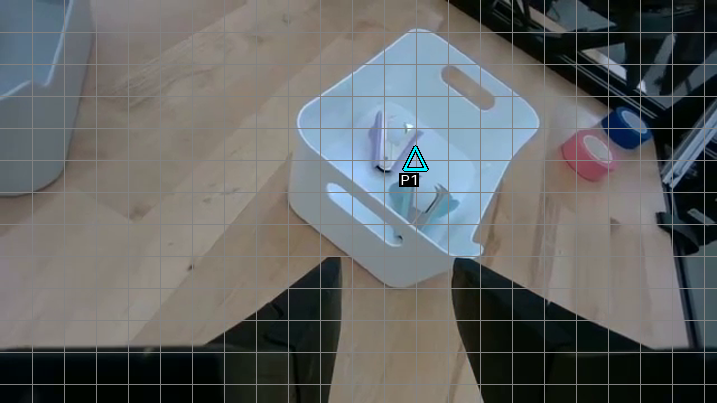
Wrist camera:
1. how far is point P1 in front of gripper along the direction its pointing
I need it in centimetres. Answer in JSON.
{"value_cm": 24.4}
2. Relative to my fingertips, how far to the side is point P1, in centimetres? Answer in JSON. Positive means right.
{"right_cm": 4.0}
